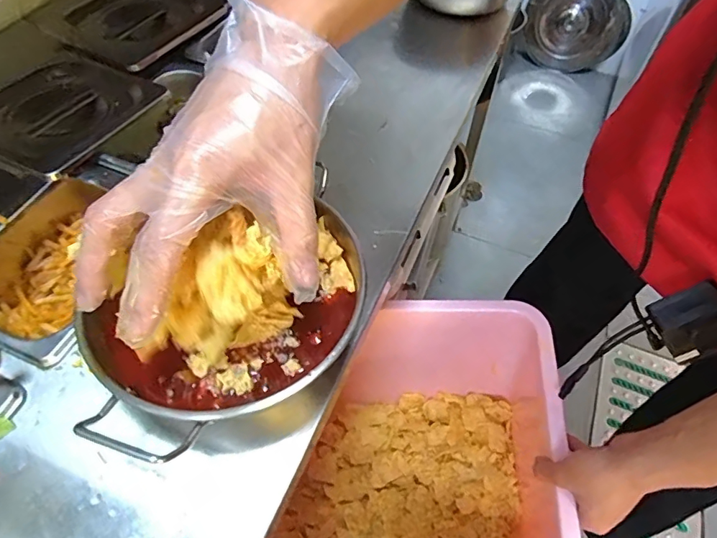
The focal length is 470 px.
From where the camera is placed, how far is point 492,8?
641mm

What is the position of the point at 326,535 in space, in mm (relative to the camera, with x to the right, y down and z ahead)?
(-52, 434, 764)

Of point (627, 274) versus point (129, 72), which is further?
point (627, 274)

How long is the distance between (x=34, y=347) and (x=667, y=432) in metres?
0.526

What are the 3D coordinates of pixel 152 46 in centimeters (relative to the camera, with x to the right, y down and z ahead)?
(-26.6, -28.8, 61.3)

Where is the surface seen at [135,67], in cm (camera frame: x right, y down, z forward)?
(-25.5, -23.1, 54.5)

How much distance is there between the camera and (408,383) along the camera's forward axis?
34.09 inches

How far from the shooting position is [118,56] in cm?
59.0

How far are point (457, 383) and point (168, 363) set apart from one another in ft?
2.035

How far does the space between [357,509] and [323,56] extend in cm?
73.3

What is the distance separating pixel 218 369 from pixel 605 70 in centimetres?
207.6

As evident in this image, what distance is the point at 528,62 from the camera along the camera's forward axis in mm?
1797

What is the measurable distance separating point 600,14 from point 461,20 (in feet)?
4.927

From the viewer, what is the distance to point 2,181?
46.5 centimetres

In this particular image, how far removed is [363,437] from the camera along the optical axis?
33.32 inches

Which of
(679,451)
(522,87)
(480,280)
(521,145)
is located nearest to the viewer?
(679,451)

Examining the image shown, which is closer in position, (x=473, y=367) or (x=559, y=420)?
(x=559, y=420)

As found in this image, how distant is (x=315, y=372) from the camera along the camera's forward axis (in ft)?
0.931

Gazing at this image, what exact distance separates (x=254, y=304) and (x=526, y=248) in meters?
1.153

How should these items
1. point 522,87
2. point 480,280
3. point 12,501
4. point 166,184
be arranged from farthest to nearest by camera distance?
point 522,87
point 480,280
point 12,501
point 166,184

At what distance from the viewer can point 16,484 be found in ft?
1.053

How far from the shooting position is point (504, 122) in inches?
67.29
